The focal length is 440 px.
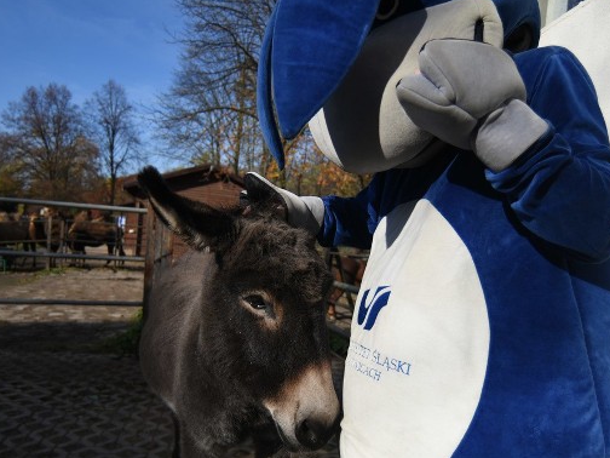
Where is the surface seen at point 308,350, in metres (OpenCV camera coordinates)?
(0.01, 0.51, 1.81)

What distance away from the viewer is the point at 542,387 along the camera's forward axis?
110cm

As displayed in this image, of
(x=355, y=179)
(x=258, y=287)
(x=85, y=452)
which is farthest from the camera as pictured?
(x=355, y=179)

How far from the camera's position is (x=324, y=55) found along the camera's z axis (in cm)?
117

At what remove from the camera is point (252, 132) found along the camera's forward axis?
15.8 metres

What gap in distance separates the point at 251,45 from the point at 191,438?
15.5m

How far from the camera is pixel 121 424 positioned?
4.36 metres

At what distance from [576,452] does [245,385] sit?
1.29 metres

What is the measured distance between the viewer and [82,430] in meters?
4.15

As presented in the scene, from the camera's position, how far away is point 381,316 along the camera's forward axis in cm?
137

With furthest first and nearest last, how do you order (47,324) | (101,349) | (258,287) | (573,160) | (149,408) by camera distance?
(47,324), (101,349), (149,408), (258,287), (573,160)

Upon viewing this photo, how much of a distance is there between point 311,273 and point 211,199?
20.3m

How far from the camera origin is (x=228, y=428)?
7.03 feet

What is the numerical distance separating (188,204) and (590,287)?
161 centimetres

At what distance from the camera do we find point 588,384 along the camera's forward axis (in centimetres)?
111

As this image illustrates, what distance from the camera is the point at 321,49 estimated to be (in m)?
1.18

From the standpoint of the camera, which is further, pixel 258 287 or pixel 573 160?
pixel 258 287

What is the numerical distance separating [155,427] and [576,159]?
4.50 metres

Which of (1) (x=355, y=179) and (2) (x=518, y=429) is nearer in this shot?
(2) (x=518, y=429)

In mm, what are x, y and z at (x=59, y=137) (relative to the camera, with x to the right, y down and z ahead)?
(-29521, -10742, 55440)

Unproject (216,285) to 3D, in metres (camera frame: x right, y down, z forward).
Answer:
(-0.44, 0.29, 2.21)

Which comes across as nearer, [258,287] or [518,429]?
[518,429]

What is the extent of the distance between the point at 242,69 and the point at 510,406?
16.0 meters
